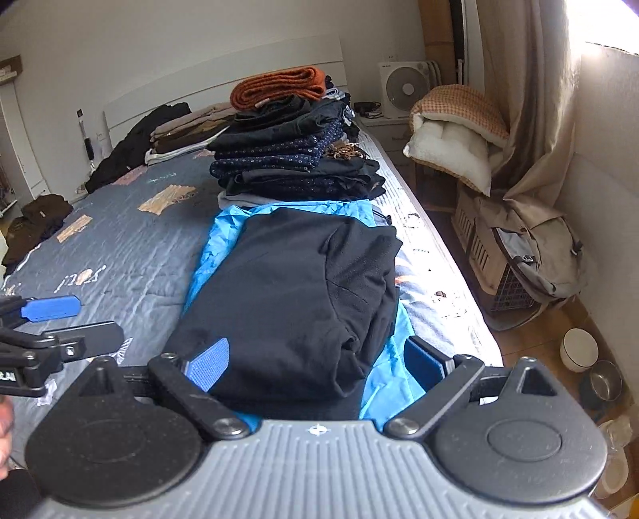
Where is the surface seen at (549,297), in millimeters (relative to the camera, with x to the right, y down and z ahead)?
(579, 65, 584)

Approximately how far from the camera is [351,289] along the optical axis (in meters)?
0.28

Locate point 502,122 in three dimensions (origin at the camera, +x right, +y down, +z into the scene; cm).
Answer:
(68.4, -55.1, 85.5)

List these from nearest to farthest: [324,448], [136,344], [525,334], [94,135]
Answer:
[324,448] < [136,344] < [525,334] < [94,135]

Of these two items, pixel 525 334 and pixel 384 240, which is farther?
pixel 525 334

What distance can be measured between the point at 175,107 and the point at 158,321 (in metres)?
1.38

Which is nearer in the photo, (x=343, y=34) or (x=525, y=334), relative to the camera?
(x=525, y=334)

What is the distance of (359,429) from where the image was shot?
0.186ft

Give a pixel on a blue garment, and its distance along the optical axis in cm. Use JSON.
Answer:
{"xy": [217, 240], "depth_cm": 48.3}

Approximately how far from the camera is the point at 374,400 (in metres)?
0.24

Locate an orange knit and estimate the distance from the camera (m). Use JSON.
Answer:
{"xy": [279, 86], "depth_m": 0.489}

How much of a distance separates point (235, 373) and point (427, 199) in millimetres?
1132

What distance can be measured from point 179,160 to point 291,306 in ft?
4.23

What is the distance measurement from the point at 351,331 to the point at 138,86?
6.981ft

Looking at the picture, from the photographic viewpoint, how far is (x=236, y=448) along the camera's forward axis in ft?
0.16

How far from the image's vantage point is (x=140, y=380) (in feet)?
0.24

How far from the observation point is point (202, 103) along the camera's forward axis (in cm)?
150.8

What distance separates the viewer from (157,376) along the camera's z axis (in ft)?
0.23

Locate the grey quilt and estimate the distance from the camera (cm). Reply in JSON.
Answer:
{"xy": [131, 248], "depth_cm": 65.4}

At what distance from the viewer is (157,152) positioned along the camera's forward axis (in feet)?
4.28
